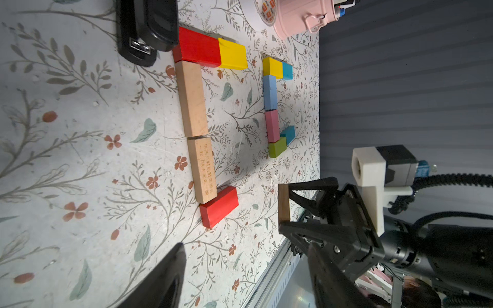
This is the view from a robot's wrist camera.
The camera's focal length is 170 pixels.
* **Fingers up or down in cam image for the red block @ (197,48):** up
* **fingertips → the wood block @ (199,145) (cm):** 13.3
* **distance, fingertips to the yellow block @ (233,51) (cm):** 23.5
